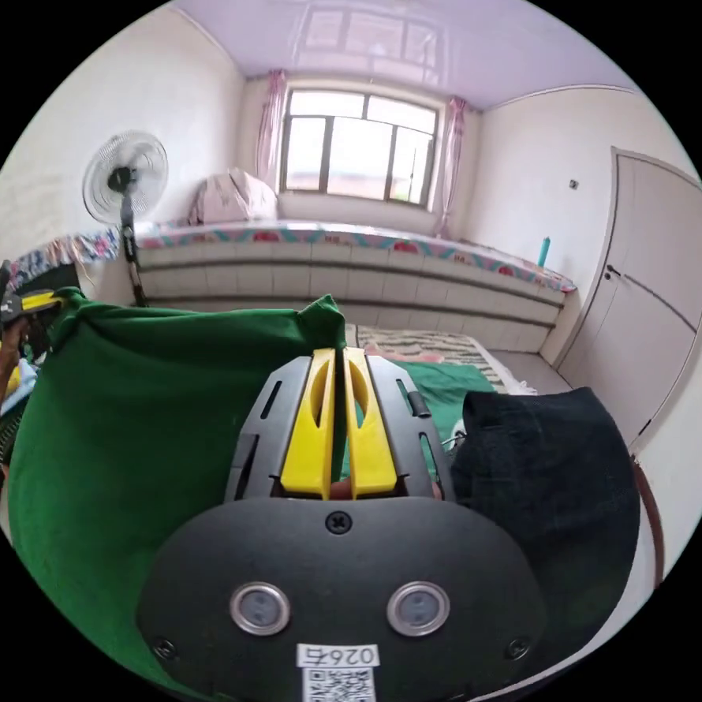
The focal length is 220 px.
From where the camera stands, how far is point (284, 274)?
1.713m

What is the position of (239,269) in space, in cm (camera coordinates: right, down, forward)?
(-91.8, -67.6, 163.0)

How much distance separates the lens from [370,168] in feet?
11.261

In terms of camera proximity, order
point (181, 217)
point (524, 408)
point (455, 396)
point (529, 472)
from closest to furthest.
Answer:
point (529, 472) → point (524, 408) → point (455, 396) → point (181, 217)

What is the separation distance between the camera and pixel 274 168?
305.8 centimetres

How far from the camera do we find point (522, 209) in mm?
2398

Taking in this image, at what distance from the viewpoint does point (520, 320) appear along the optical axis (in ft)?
7.326

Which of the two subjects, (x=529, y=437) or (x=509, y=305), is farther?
(x=509, y=305)

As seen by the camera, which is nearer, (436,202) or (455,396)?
(455,396)

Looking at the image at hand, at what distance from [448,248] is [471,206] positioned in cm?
317.6

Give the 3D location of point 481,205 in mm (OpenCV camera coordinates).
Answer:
(2493, -2771, 3286)

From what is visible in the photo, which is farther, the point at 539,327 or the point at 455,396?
the point at 539,327

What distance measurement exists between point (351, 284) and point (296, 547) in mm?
1893

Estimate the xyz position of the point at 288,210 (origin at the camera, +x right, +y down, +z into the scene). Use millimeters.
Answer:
(-1129, -2543, 3490)

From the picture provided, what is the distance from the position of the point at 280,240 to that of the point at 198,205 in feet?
6.496

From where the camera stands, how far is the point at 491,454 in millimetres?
388

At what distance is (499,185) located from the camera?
8.914 ft

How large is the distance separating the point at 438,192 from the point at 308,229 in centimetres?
364.3

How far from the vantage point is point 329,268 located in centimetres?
173.0

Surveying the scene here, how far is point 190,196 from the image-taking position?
2096 mm

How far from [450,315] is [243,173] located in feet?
10.524

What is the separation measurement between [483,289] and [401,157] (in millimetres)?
3439

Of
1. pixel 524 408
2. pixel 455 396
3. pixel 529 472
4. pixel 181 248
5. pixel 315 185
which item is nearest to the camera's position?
pixel 529 472
